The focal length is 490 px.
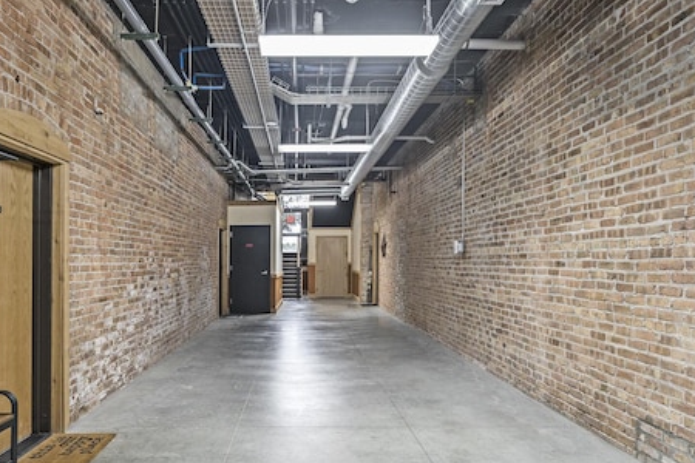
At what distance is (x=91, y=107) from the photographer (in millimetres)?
3874

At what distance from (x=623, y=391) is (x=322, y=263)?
14929 millimetres

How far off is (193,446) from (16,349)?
4.44 feet

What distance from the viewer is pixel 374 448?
3.06m

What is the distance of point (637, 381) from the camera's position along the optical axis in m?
3.10

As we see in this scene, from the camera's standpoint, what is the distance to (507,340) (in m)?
4.99

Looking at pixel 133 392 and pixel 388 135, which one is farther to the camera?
pixel 388 135

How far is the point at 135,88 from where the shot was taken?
487 cm

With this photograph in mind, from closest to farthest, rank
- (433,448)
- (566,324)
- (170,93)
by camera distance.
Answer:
(433,448) < (566,324) < (170,93)

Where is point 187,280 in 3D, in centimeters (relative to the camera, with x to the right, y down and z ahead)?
(-248, 75, 730)

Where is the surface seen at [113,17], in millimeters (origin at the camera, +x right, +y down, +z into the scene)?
(-2076, -1881, 4278)

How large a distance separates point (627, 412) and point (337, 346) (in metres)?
4.27

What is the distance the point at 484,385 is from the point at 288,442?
2.42 m

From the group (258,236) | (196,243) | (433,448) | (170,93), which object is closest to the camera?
(433,448)

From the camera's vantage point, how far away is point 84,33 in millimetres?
3748

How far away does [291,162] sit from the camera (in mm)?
12167

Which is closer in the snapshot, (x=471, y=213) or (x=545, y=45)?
(x=545, y=45)

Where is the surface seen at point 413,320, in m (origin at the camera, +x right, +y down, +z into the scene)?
(1.19, 1.66, 9.11)

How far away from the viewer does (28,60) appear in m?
2.97

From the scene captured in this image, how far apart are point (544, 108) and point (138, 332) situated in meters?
4.43

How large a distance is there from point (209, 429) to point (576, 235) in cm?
307

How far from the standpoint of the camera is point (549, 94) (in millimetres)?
4382

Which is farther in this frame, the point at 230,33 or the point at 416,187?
the point at 416,187
